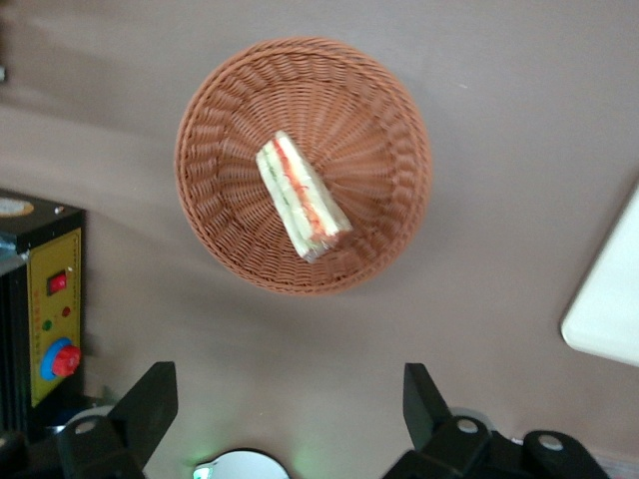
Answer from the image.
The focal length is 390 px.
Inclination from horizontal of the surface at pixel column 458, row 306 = 0 degrees
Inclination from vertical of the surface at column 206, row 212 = 29 degrees
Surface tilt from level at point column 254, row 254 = 57 degrees
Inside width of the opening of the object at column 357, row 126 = 275 millimetres
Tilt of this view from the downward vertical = 19 degrees
